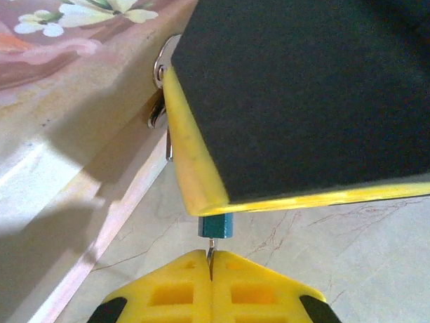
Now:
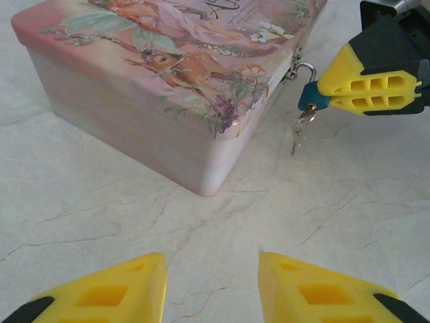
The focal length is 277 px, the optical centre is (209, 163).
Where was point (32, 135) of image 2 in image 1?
out of view
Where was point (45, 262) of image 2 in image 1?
out of view
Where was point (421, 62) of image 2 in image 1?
moved
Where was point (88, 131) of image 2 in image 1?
out of view
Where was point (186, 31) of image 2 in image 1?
out of view
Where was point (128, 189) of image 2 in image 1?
out of view
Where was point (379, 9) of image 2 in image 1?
out of view
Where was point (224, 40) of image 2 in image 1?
out of view
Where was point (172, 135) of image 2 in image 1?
out of view
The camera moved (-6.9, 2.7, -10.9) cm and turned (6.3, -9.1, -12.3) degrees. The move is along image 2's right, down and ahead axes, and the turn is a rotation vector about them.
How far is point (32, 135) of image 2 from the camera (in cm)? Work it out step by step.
Match in image 1: out of view, so can't triangulate
Depth ≈ 23.4 cm
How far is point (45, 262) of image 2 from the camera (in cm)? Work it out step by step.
Match in image 1: out of view, so can't triangulate
Depth ≈ 17.7 cm
